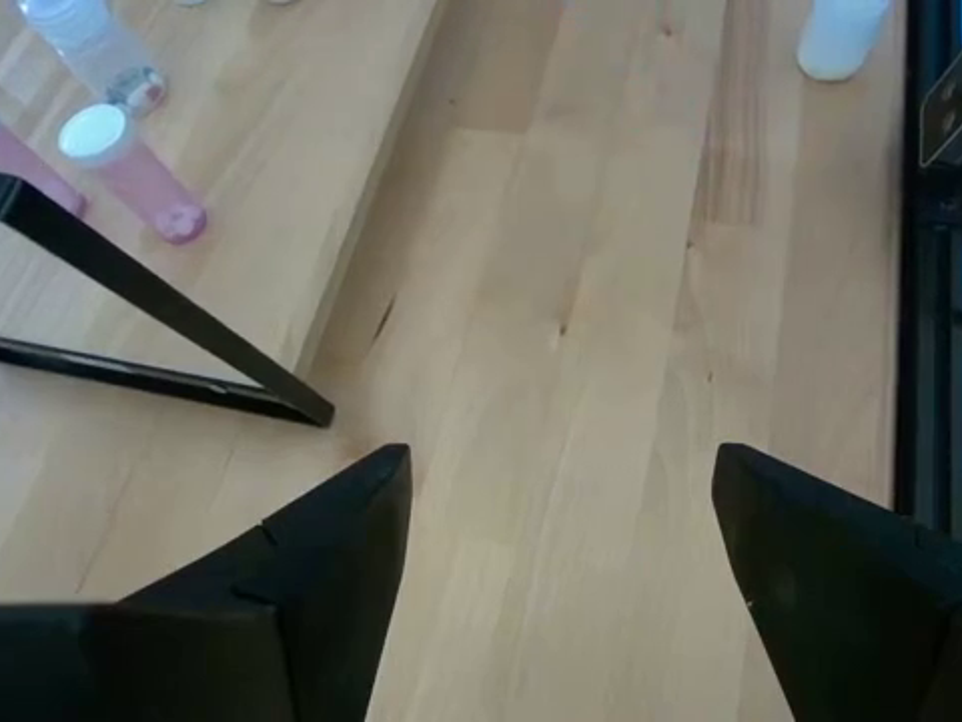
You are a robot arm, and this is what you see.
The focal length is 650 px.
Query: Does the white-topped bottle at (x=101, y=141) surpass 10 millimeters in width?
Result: Yes
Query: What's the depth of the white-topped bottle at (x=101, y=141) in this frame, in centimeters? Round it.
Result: 25
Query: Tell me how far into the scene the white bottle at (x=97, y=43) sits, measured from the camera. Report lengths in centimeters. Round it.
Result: 30
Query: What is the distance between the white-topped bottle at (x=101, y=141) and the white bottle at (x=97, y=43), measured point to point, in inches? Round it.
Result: 4
